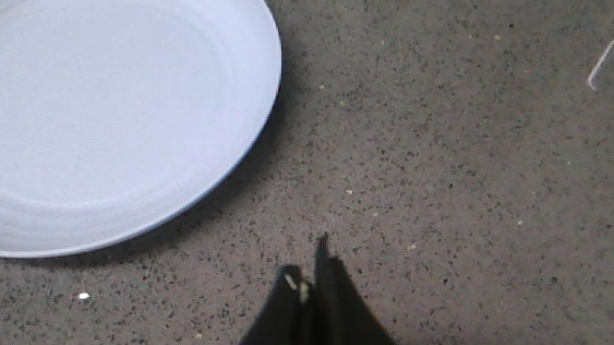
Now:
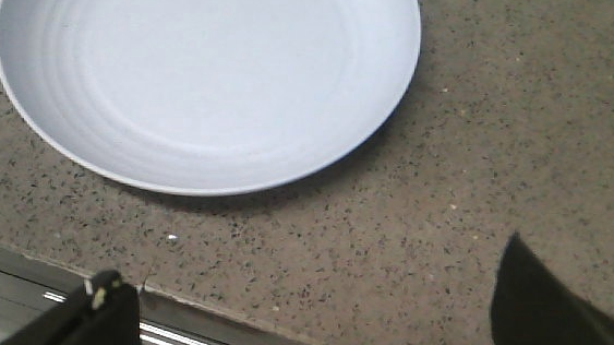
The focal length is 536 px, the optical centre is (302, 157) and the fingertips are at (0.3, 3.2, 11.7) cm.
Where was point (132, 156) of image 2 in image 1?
[27, 229]
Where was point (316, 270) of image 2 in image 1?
[232, 287]
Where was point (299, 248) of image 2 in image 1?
[211, 271]
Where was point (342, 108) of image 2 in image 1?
[227, 128]
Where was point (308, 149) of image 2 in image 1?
[200, 175]
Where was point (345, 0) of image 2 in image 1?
[210, 28]
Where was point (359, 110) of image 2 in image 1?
[241, 126]
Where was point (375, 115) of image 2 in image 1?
[254, 125]
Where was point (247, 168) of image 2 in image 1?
[143, 209]
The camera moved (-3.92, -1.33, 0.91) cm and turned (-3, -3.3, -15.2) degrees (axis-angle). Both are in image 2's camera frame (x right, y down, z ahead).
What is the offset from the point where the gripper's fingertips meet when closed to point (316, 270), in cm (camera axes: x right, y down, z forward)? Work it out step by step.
In image 1: (232, 287)
Lens distortion: small
Without the rotation = (232, 287) rotated by (3, 3.3, 15.2) degrees = (236, 239)
Disparity in x = 236 - 316 = -80 px
Pixels from centre = 236 - 302 = -66 px
Depth = (focal length * move right - pixels from centre * move ahead) / disparity = (536 * (-3.92) - (-66) * 0.91) / (-80) = (-2101.12 - (-60.06)) / (-80) = -2041.06 / (-80) = 25.5 cm
Right of the camera = (x - centre x) * depth / focal length = (316 - 302) * 25.5 / 536 = 0.7 cm
Down from the camera = (y - centre y) * depth / focal length = (270 - 157) * 25.5 / 536 = 5.4 cm
Offset = (right, down, depth) - fingertips = (0.7, 5.4, 25.5) - (0.3, 3.2, 11.7) = (0.4, 2.2, 13.8) cm
If I closed now, would that point be between the fingertips? no
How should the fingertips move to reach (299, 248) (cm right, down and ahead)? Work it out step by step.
In image 1: (211, 271)
Lens distortion: small
Without the rotation = (211, 271) rotated by (3, 3.3, 15.2) degrees = (220, 218)
Disparity in x = 220 - 299 = -79 px
Pixels from centre = 220 - 302 = -82 px
Depth = (focal length * move right - pixels from centre * move ahead) / disparity = (536 * (-3.92) - (-82) * 0.91) / (-79) = (-2101.12 - (-74.62)) / (-79) = -2026.5 / (-79) = 25.7 cm
Right of the camera = (x - centre x) * depth / focal length = (299 - 302) * 25.7 / 536 = -0.1 cm
Down from the camera = (y - centre y) * depth / focal length = (248 - 157) * 25.7 / 536 = 4.4 cm
Offset = (right, down, depth) - fingertips = (-0.1, 4.4, 25.7) - (0.3, 3.2, 11.7) = (-0.4, 1.2, 14.0) cm
If I closed now, would that point be between the fingertips? no
